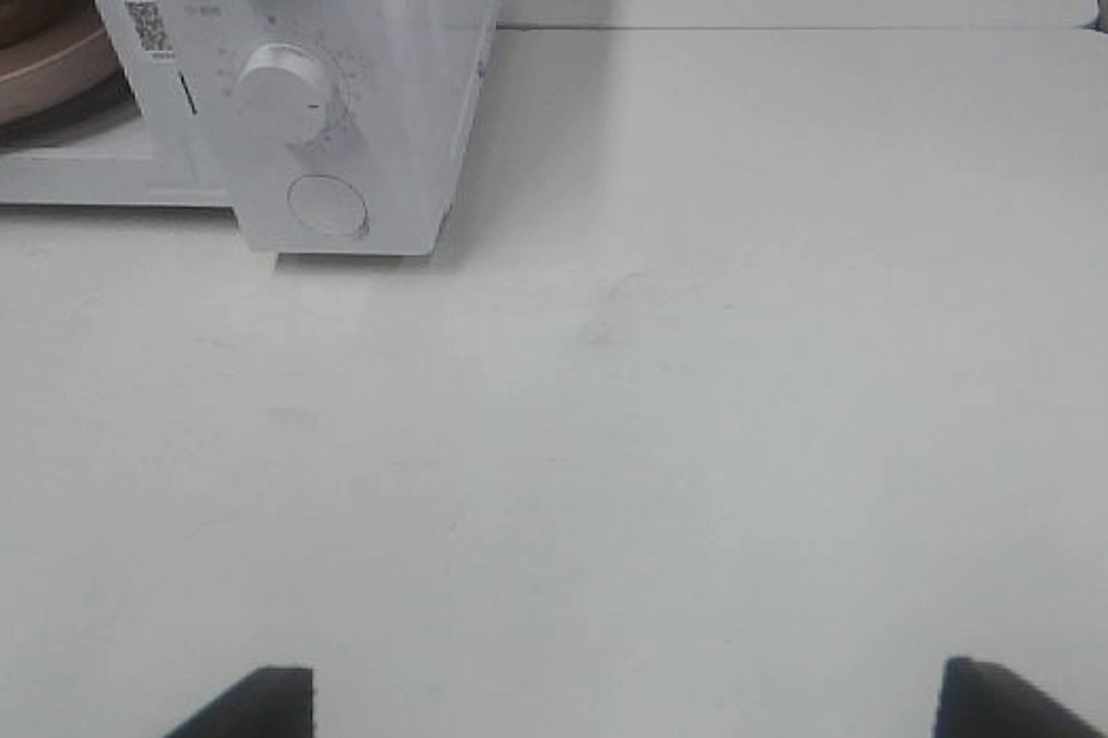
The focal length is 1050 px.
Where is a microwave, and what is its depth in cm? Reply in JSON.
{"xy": [315, 117], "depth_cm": 44.8}
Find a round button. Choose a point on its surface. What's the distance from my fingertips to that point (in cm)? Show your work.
Where the fingertips would meet: pixel (624, 737), depth ≈ 12.0 cm
Round button: pixel (323, 201), depth ≈ 49.9 cm
Ahead = object depth − fingertip depth = 49.9 − 12.0 = 37.9 cm
Right of the fingertips ≈ -14.1 cm
Down from the fingertips ≈ -15.5 cm
Total distance = √(ahead² + right² + down²) = √(37.9² + (-14.1)² + (-15.5)²) = 43.3 cm
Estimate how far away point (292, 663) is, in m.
0.391
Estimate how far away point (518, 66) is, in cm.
66.4
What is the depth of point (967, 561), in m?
0.413
